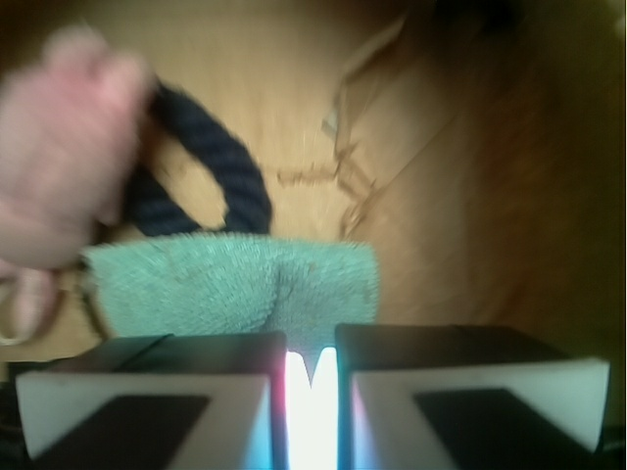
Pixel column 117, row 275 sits 0.103m from the camera.
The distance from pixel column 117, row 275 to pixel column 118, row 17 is 0.105m.
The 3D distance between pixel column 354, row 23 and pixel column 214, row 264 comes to 0.112m.
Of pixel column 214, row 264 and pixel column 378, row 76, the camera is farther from pixel column 378, row 76.
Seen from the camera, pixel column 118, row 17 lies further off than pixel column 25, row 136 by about 0.046m.
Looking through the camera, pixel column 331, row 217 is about 0.128m away.
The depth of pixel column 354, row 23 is 0.128m.
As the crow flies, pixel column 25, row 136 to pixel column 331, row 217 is 0.099m.
